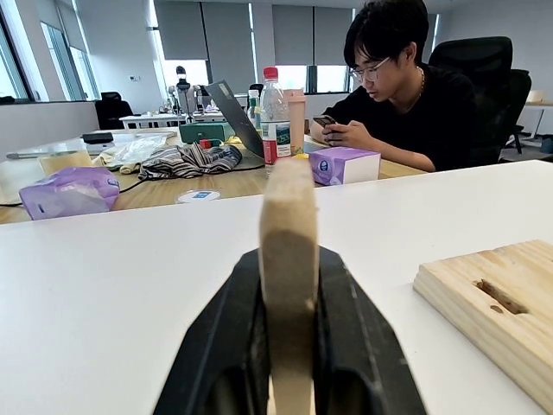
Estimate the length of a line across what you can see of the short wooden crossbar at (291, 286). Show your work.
Real size ≈ 1.3 cm
Endpoints: (261, 286), (317, 286)
Size in the image = 317 − 261 = 56 px
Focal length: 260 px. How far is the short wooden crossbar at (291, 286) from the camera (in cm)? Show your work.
Distance = focal length × real size / size in the image = 260 × 1.3 / 56 = 6.0 cm
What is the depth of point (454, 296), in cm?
17.2
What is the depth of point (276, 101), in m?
0.537
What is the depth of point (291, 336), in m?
0.067
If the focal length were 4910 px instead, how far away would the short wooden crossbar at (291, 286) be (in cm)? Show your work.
Distance = focal length × real size / size in the image = 4910 × 1.3 / 56 = 114.0 cm
